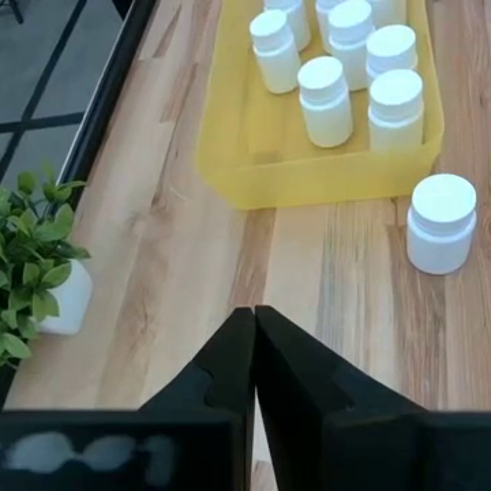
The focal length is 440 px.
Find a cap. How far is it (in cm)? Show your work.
Position in the image: (352, 26)
Edge pixels: (329, 22), (373, 22)
Span in pixels = 373 - 329 = 44 px
Actual span ~ 3.5 cm
Distance = focal length * actual span / span in pixels = 440 * 3.5 / 44 = 35.0 cm
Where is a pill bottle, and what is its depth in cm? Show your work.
Position in the image: (325, 94)
Edge pixels: (318, 57), (332, 146)
Span in pixels = sqrt((332 - 318)**2 + (146 - 57)**2) = 90 px
Actual span ~ 7.6 cm
Distance = focal length * actual span / span in pixels = 440 * 7.6 / 90 = 37.2 cm
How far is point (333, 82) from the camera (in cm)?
33.8
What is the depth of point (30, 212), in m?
0.33
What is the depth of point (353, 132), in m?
0.40
